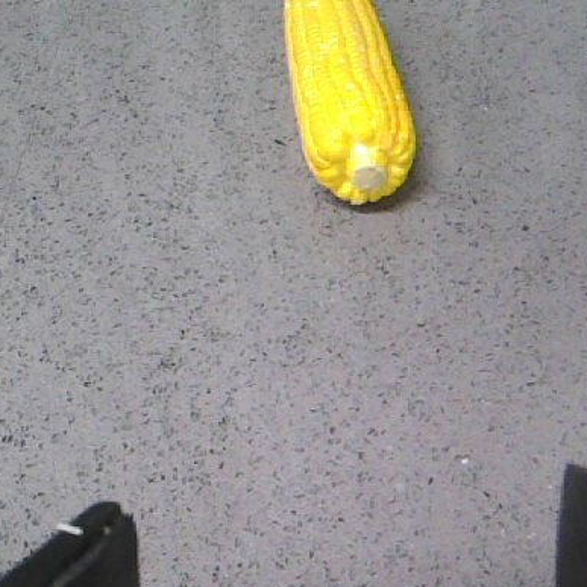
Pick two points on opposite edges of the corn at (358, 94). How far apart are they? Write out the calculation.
Real size ≈ 4.7 cm
Edge pixels: (296, 107), (400, 86)
Apparent size = sqrt((400 - 296)^2 + (107 - 86)^2) = 106 px
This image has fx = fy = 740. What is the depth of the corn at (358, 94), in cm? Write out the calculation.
Depth = focal length * real size / apparent size = 740 * 4.7 / 106 = 32.8 cm
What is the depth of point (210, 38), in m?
0.417
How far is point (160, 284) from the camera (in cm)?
32.2
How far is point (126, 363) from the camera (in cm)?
30.0
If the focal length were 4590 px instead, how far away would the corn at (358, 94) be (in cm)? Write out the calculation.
Depth = focal length * real size / apparent size = 4590 * 4.7 / 106 = 203.5 cm
